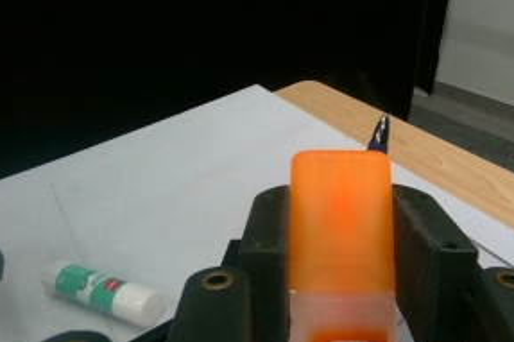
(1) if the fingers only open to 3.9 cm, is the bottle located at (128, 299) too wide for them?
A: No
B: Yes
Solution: A
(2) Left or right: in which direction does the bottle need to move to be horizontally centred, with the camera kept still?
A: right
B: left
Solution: A
